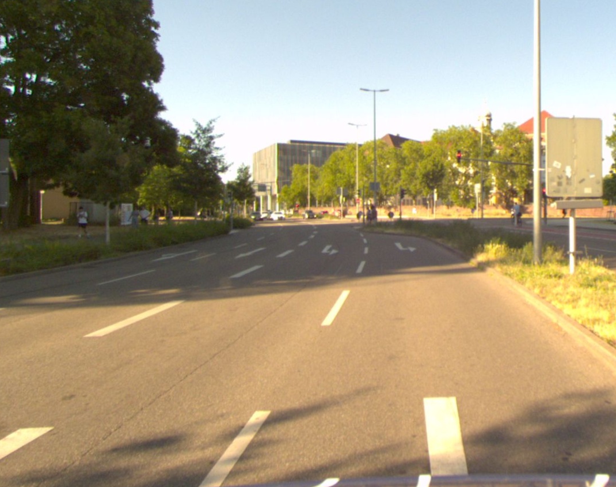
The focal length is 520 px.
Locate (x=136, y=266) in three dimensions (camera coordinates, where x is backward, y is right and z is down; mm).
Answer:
(-19277, -5386, 715)

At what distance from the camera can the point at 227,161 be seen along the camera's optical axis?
35327 millimetres

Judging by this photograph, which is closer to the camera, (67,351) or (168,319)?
(67,351)

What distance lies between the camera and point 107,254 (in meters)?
21.3

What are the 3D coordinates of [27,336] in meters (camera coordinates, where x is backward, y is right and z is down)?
(-8.85, -3.89, 1.32)

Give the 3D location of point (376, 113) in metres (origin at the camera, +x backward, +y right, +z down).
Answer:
(-46.32, 6.46, -11.63)

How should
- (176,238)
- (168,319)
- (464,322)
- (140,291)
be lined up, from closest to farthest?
(464,322) < (168,319) < (140,291) < (176,238)

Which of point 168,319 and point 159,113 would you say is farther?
point 159,113

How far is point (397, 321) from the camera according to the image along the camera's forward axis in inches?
305

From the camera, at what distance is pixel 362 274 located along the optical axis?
1351 cm

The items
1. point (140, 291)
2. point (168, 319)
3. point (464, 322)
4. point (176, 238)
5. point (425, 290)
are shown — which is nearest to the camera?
point (464, 322)

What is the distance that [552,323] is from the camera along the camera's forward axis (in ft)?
20.9

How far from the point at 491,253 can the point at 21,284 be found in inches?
483

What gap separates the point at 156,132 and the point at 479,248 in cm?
2534

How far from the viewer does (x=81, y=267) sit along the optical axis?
18.9 metres

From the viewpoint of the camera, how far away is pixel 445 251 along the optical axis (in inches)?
744

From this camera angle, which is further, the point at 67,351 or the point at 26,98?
the point at 26,98

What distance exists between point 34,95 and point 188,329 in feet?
113

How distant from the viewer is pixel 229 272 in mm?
15995

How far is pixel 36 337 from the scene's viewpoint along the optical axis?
343 inches

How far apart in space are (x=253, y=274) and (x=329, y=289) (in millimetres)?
4185

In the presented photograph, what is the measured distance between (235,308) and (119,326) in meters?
1.82

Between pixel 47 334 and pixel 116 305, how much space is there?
2317 millimetres
